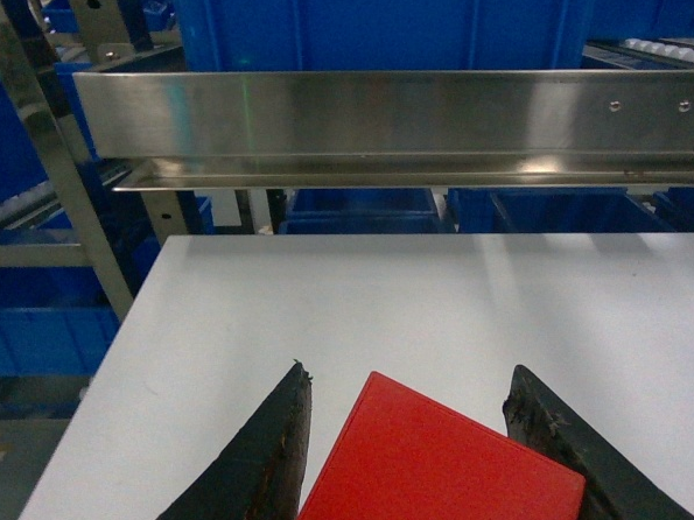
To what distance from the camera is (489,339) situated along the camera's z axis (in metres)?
0.394

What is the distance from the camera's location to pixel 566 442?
0.070 m

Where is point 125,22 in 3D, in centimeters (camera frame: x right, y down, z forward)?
(-22.0, -23.7, 48.2)

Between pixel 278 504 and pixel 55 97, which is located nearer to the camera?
pixel 278 504

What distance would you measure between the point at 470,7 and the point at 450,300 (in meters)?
0.241

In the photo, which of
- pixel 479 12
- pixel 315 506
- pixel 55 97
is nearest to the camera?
pixel 315 506

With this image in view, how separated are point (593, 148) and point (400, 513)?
1.374 ft

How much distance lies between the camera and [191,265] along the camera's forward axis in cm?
48.7

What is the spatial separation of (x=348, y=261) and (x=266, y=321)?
109 mm

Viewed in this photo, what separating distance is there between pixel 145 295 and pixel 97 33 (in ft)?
0.894

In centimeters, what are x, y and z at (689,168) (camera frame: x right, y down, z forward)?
(31.4, -8.4, 42.0)

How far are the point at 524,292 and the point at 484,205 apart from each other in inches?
29.32

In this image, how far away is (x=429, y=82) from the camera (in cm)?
37.0

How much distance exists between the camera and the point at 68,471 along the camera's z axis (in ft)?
1.045

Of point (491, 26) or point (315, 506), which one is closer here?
point (315, 506)

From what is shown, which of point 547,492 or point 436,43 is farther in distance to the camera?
point 436,43

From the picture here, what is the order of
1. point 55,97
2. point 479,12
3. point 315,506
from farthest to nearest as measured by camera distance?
point 55,97 > point 479,12 > point 315,506

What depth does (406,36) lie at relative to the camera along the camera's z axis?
1.214 ft

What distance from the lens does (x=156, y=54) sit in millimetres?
493

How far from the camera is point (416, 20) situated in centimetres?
36.3

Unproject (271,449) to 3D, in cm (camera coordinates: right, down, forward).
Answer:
(-1.1, 2.8, 7.0)

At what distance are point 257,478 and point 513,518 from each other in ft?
0.118

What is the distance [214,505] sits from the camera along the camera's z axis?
0.203 feet
